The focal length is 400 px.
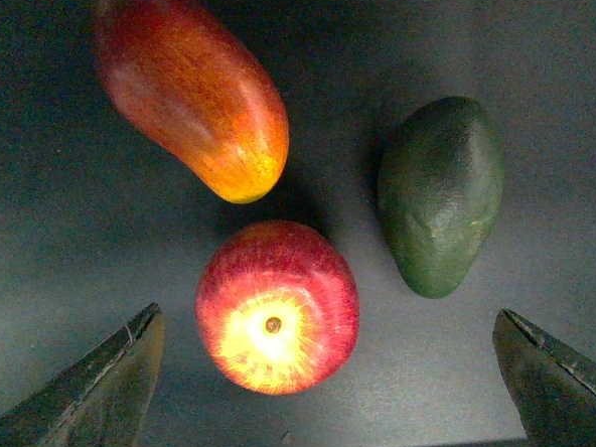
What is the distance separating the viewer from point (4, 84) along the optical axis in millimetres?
230

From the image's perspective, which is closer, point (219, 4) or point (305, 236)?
point (305, 236)

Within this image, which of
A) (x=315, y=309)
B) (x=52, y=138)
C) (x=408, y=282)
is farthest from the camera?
(x=52, y=138)

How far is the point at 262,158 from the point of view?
18.2 centimetres

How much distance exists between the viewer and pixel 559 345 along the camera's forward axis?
83mm

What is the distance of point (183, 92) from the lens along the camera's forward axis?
0.565 feet

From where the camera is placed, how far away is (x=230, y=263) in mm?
168

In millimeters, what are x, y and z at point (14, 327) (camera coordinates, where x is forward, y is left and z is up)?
(244, 176, -65)

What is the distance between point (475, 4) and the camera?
0.22 m

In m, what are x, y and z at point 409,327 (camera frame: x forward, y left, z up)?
(0.236, -0.066, -0.062)

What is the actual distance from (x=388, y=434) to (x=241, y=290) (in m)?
0.15

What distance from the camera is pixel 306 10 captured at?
0.22m

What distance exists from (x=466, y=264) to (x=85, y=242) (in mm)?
213

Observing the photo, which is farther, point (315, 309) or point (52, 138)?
point (52, 138)

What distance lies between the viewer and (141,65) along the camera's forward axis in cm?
17.3

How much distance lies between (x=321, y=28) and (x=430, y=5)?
0.06m

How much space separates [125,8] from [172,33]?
2.4 centimetres

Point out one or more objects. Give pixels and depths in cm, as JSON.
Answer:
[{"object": "round red apple", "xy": [277, 307], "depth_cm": 16.4}, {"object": "elongated red-and-yellow fruit", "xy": [195, 86], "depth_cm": 17.2}, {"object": "dark green avocado", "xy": [441, 196], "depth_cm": 17.2}]
